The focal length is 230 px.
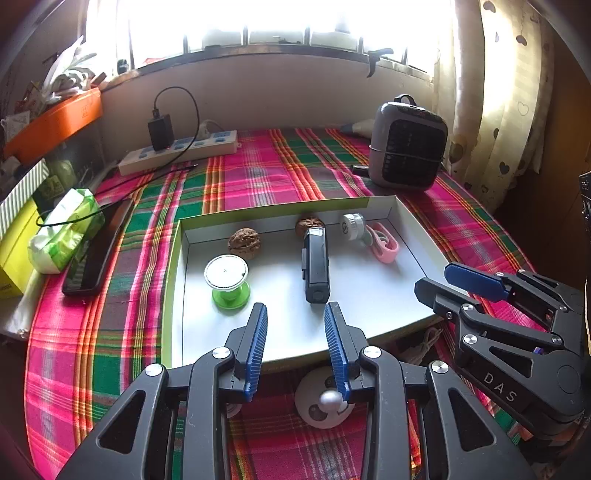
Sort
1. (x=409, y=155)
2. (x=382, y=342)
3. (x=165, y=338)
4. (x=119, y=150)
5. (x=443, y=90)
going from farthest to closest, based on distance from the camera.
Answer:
(x=119, y=150)
(x=443, y=90)
(x=409, y=155)
(x=382, y=342)
(x=165, y=338)

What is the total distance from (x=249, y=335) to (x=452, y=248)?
0.889 ft

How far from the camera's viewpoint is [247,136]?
45.6cm

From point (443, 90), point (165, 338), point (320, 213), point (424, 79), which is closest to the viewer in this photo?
point (165, 338)

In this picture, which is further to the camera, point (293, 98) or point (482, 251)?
point (293, 98)

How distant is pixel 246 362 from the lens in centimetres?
7.4

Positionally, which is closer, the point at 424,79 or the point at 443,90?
the point at 443,90

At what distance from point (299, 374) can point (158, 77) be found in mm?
600

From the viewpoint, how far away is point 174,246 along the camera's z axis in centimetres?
18.0

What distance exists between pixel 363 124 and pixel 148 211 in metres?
0.482

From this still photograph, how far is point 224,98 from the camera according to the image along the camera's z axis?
16.39 inches

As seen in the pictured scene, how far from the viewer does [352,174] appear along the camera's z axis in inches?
13.48

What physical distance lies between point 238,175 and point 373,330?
281 millimetres

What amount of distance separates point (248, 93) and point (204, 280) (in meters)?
0.449

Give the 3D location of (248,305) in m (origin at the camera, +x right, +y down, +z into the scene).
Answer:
(-0.039, 0.045, 0.183)

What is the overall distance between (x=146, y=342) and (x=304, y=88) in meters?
0.562

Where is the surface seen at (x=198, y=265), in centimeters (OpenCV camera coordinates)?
(-9.4, 1.4, 20.7)

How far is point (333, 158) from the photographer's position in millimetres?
389

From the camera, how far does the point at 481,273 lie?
12.4cm

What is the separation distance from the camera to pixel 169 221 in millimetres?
250

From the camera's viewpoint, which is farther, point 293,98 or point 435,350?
point 293,98

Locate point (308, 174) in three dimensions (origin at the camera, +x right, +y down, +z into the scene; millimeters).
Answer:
(20, -118, 336)

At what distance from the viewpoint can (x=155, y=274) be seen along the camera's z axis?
19.8cm
